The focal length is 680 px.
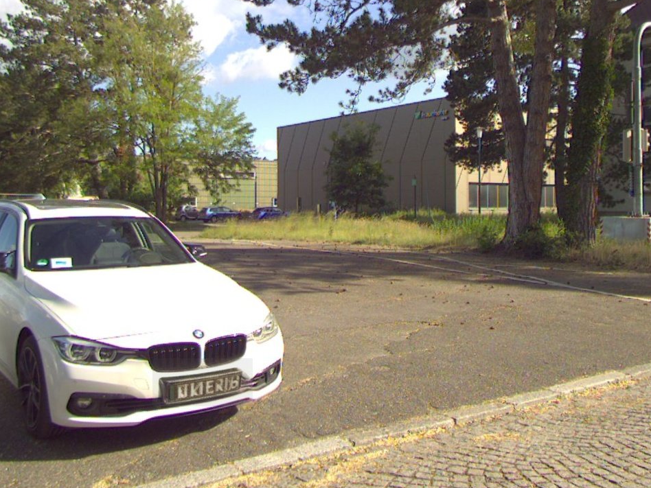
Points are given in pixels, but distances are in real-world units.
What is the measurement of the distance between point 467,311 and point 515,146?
30.9 feet

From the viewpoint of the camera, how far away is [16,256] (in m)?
5.07

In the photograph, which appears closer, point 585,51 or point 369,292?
point 369,292

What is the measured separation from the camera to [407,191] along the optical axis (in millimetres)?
60705

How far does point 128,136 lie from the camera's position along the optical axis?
1661 inches

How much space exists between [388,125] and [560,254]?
47654mm

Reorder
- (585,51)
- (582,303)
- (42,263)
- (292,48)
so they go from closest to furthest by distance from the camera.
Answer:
(42,263), (582,303), (292,48), (585,51)

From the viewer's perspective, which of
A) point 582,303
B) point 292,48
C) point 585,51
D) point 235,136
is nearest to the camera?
point 582,303

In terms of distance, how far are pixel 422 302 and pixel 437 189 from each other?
161ft

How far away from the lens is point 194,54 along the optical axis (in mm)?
43193

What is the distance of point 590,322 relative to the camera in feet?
27.8

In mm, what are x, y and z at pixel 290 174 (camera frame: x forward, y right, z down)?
(75658, -4095, -7526)

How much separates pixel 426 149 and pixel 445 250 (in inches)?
1696

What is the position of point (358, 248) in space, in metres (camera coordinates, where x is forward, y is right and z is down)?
(16.76, 0.79, 0.07)

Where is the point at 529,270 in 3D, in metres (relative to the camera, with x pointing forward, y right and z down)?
(13.06, 3.80, 0.45)

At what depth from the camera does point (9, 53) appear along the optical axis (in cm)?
4539

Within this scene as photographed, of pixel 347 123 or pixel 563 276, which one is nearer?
pixel 563 276

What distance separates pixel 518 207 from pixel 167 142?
27.7 meters

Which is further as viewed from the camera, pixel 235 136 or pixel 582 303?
pixel 235 136

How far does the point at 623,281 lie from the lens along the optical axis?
12.1 metres

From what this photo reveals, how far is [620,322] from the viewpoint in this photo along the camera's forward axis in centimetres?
840

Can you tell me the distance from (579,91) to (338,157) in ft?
95.9

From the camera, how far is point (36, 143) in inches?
1744
